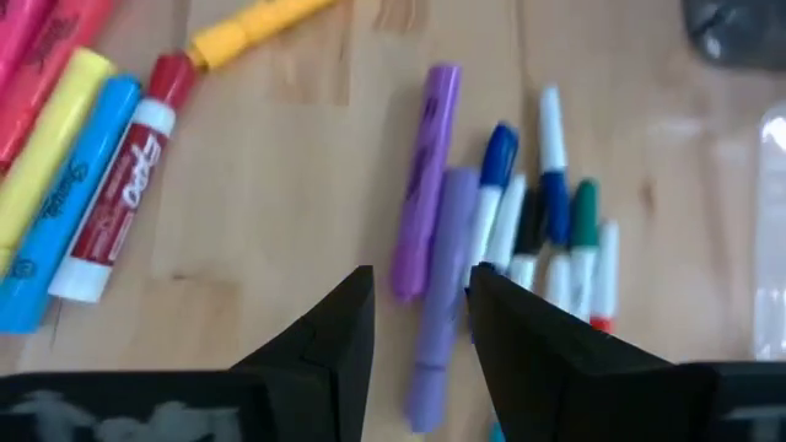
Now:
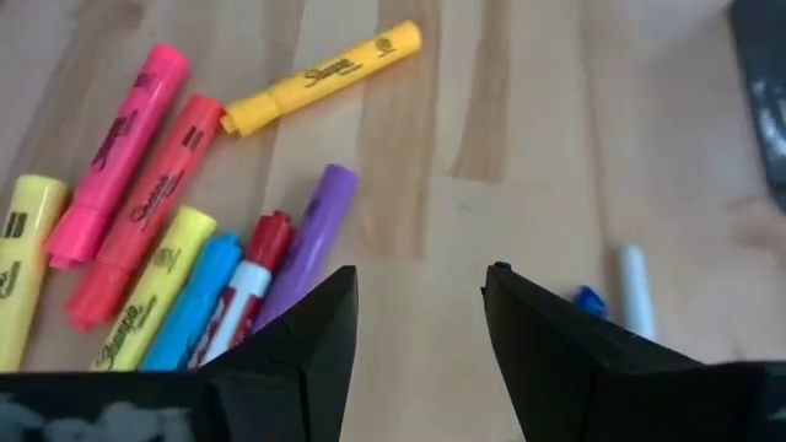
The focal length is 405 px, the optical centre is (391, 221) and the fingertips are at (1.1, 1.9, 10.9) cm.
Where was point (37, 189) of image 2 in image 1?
out of view
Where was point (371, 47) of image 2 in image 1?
out of view
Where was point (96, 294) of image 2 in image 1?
[5, 136]
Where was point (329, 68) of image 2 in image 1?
out of view
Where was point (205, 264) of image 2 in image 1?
[105, 102]
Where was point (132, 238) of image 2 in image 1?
[33, 82]
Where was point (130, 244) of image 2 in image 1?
[29, 86]
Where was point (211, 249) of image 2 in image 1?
[110, 88]
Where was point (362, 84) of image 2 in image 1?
out of view
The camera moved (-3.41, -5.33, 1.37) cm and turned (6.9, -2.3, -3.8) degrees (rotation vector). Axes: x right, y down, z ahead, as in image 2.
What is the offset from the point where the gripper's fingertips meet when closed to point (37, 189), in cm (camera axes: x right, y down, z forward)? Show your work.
Match in image 1: out of view, so can't triangulate
Estimated depth ≈ 17.8 cm
Right of the camera ≈ -15.8 cm
Down from the camera ≈ -1.4 cm
Offset = (right, down, depth) - fingertips = (-15.8, -1.4, 17.8) - (1.1, 1.9, 10.9) = (-16.9, -3.3, 6.9) cm
Between the fingers? no
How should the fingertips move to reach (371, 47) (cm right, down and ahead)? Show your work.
Match in image 1: out of view, so can't triangulate
Estimated depth ≈ 22.4 cm
Right of the camera = (x - centre x) × depth / focal length = (371 - 391) × 22.4 / 405 = -1.1 cm
Down from the camera = (y - centre y) × depth / focal length = (47 - 221) × 22.4 / 405 = -9.6 cm
Offset = (right, down, depth) - fingertips = (-1.1, -9.6, 22.4) - (1.1, 1.9, 10.9) = (-2.2, -11.5, 11.5) cm
Between the fingers? no
